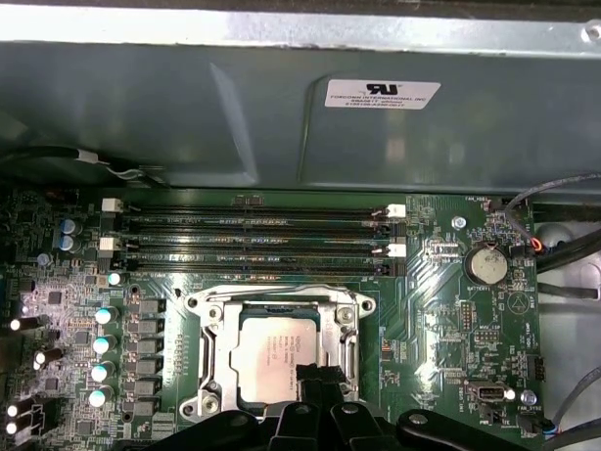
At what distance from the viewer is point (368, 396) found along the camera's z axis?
0.669ft

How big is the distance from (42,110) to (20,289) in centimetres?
12.3

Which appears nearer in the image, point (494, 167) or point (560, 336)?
point (494, 167)

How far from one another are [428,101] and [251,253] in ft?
0.418

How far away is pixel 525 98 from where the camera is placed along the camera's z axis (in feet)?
0.355

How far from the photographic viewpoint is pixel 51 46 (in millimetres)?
69

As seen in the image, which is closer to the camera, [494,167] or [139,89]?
[139,89]

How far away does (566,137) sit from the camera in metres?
0.138

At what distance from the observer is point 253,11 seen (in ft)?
0.228

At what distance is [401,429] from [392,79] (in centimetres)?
9.5

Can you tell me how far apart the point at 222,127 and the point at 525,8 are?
0.318 ft

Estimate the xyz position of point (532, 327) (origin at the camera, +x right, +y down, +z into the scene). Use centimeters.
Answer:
(12.8, 5.6, 21.2)

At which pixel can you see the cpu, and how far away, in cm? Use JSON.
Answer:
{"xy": [273, 357], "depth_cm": 19.7}

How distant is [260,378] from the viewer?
0.644ft

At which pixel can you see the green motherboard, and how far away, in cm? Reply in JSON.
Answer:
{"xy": [442, 316], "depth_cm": 21.1}

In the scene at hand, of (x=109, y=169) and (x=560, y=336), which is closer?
(x=109, y=169)

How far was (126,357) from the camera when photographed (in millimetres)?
202

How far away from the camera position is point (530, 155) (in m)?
0.158

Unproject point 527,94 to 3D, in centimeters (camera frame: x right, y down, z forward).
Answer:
(6.2, -3.6, 10.6)
